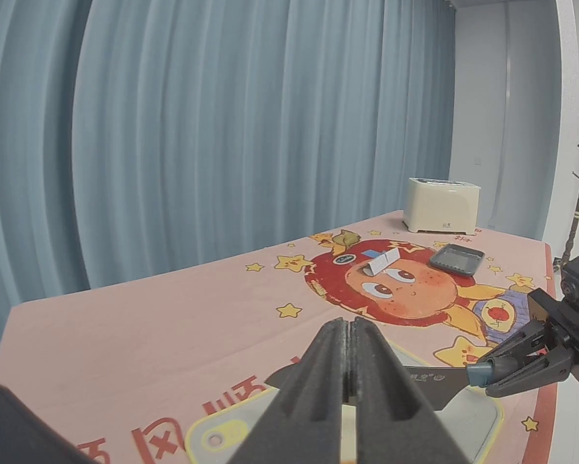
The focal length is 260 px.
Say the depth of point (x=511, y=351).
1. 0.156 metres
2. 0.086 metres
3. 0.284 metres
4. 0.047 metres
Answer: 1
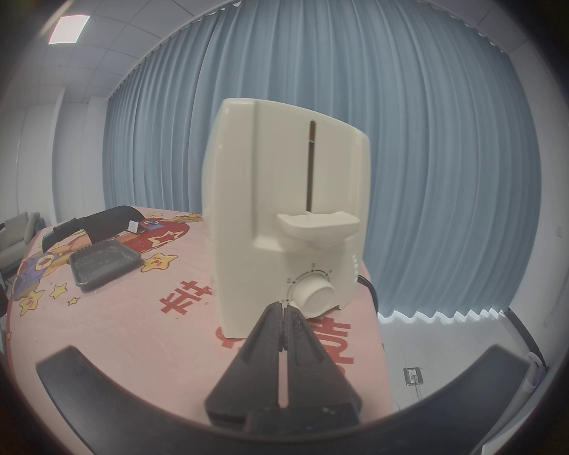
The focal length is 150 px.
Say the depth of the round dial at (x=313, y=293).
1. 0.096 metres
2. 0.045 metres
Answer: 1
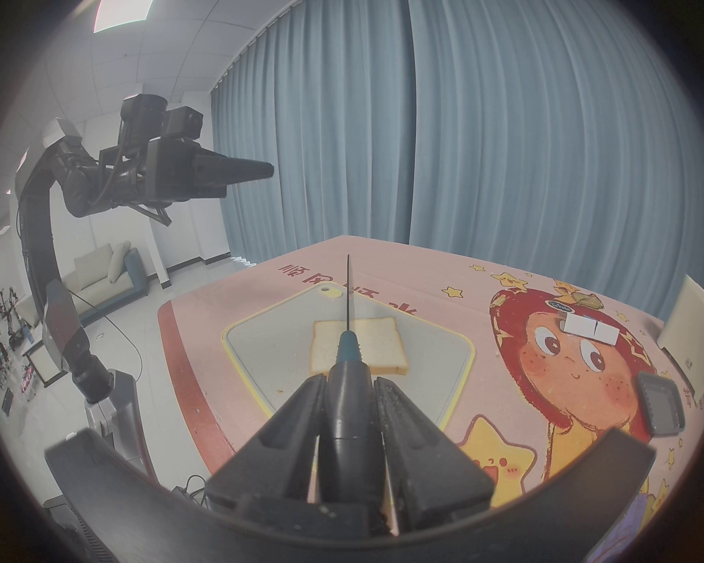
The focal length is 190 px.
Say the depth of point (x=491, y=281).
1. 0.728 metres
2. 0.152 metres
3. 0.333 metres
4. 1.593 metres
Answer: 3
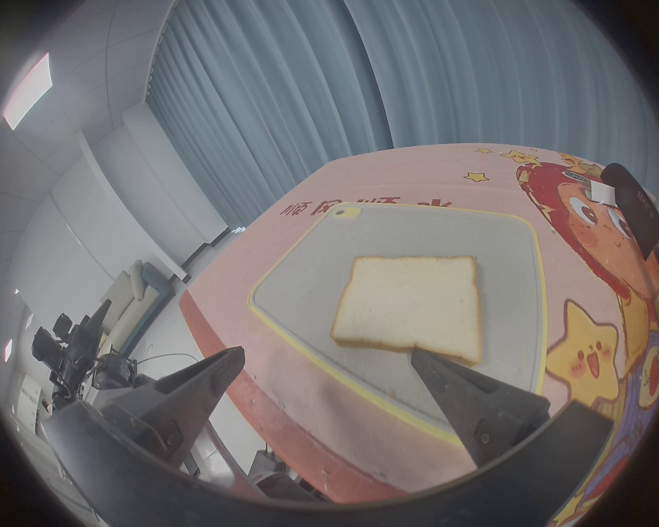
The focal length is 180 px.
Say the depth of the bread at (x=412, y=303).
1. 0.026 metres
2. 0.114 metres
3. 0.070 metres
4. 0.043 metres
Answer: 2
